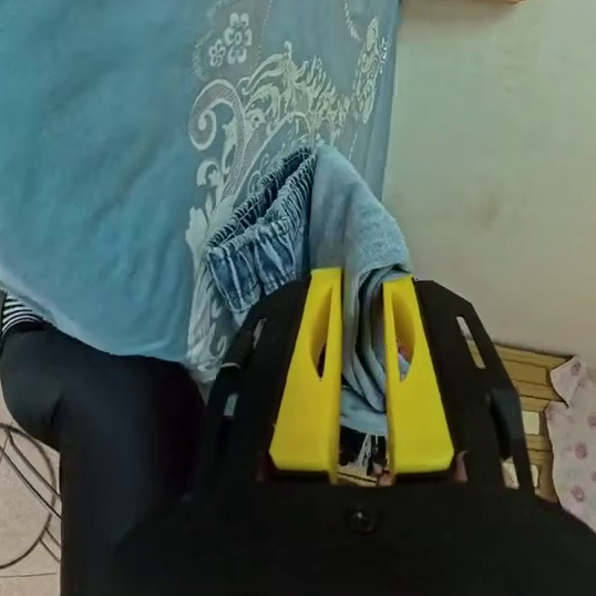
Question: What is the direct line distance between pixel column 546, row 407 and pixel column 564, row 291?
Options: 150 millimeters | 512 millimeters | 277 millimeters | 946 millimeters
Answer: 946 millimeters

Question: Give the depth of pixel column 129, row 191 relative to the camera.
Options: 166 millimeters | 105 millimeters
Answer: 166 millimeters

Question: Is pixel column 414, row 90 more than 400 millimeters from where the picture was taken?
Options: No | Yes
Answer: Yes

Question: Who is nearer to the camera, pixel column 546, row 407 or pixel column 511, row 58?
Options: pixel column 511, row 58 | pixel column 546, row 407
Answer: pixel column 511, row 58

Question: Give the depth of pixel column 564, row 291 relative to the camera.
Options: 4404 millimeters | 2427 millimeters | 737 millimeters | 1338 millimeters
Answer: 1338 millimeters

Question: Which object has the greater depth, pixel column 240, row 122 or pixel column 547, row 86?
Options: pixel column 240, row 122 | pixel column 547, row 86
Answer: pixel column 547, row 86

